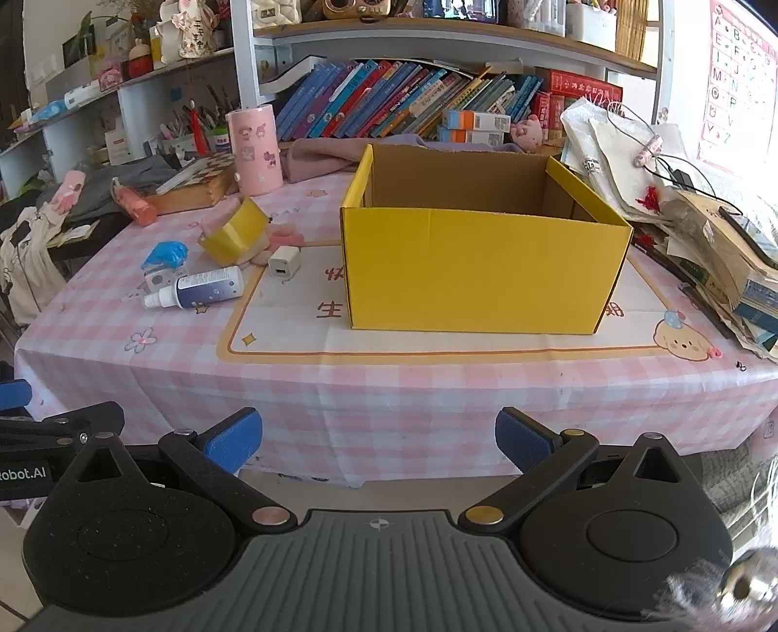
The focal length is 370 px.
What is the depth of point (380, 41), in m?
0.72
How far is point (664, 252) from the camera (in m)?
0.42
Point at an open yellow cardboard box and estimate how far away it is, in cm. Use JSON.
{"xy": [482, 268], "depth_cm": 27.3}
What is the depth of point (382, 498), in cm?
90.6
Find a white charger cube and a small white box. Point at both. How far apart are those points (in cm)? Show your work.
White charger cube: at (283, 263), depth ≈ 38.4 cm
Small white box: at (158, 280), depth ≈ 37.4 cm
Gap in the image plane ≈ 15.8 cm
Depth gap = 38.4 − 37.4 = 1.0 cm
Straight-line distance = √(gap in the image plane² + depth gap²) = √(15.8² + 1.0²) = 15.8 cm
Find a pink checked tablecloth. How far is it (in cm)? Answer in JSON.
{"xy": [389, 384], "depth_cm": 28.1}
